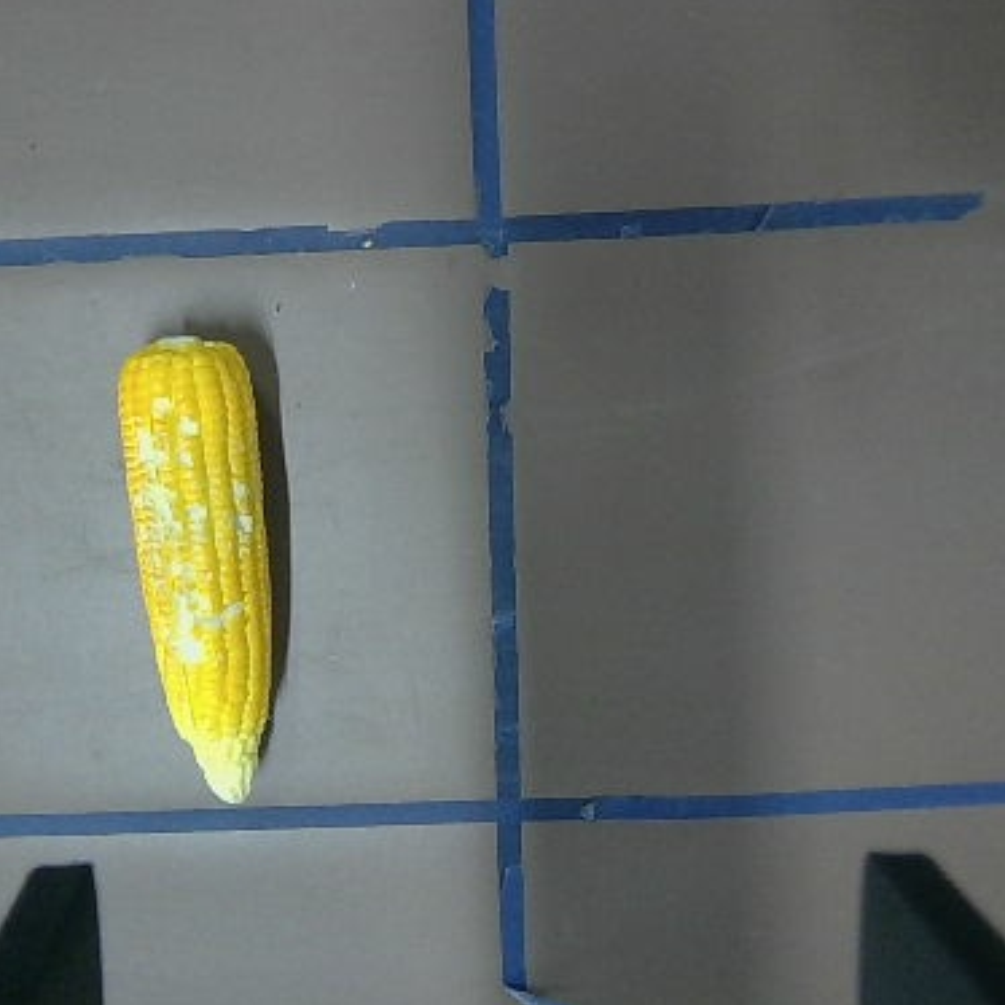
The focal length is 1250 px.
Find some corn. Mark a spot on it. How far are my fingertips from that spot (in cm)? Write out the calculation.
Where the fingertips would meet: at (469, 889), depth ≈ 16.0 cm
Corn: at (189, 423), depth ≈ 44.3 cm
Ahead = object depth - fingertip depth = 44.3 - 16.0 = 28.3 cm
Right of the fingertips ≈ -7.8 cm
Down from the fingertips ≈ -6.4 cm
Distance = √(ahead² + right² + down²) = √(28.3² + (-7.8)² + (-6.4)²) = 30.0 cm
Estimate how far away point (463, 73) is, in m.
0.466
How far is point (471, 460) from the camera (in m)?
0.494
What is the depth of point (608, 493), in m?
0.494
